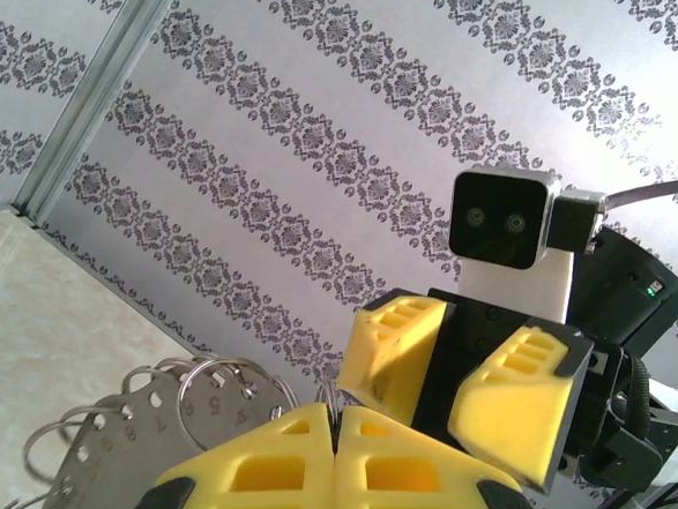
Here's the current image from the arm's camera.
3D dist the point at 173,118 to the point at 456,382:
61.0 cm
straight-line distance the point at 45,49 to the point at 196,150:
21.8 cm
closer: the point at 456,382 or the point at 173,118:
the point at 456,382
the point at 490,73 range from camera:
61.5 cm
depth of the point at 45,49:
55.9 cm
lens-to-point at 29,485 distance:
35.3 cm
